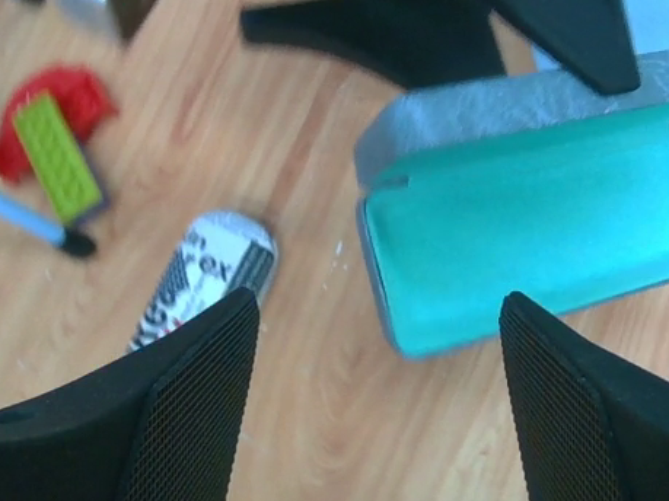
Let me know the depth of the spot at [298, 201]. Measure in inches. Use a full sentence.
The spot at [298, 201] has a depth from the camera of 16.8 inches.
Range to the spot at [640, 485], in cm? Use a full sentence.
Along the camera's viewing axis, the spot at [640, 485] is 6.7 centimetres out.
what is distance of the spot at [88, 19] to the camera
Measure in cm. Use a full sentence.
The distance from the camera to the spot at [88, 19] is 20.6 centimetres.
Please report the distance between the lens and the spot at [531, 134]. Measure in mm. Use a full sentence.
The camera sees the spot at [531, 134] at a depth of 188 millimetres.
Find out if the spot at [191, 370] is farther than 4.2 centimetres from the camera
Yes
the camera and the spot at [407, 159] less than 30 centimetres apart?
Yes
